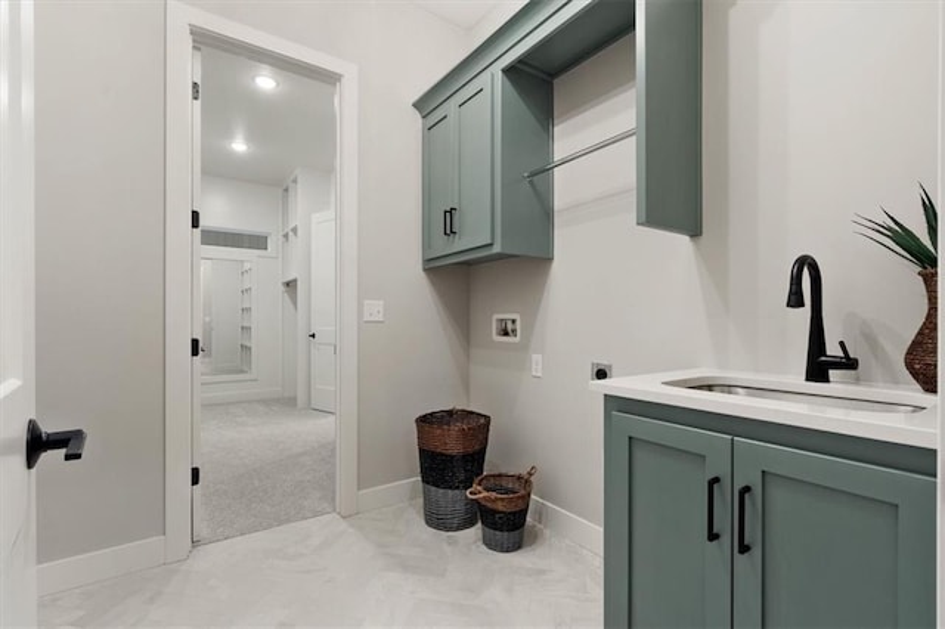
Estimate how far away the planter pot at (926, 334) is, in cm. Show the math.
Opposite edges: (925, 269), (925, 392)
Real span ≈ 29.2 cm
Span in pixels = 392 - 269 = 123 px
Focal length ≈ 460 px
Depth = focal length × real span / span in pixels = 460 × 29.2 / 123 = 109.2 cm
